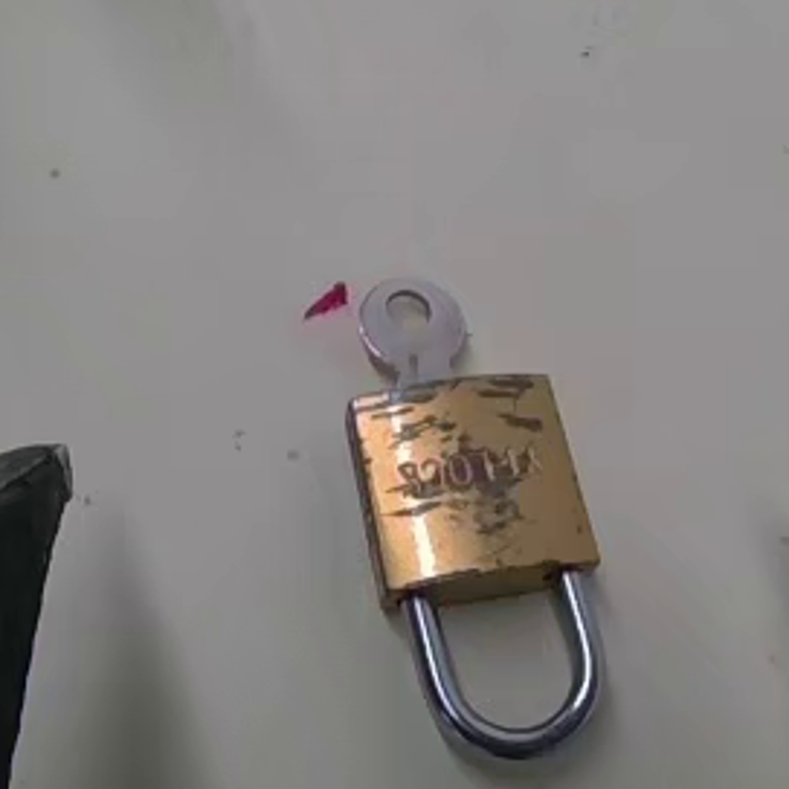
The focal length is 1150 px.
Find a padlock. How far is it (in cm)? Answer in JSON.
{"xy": [477, 511], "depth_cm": 12.6}
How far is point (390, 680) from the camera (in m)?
0.127
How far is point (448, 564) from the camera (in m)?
0.123
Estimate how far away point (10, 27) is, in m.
0.165
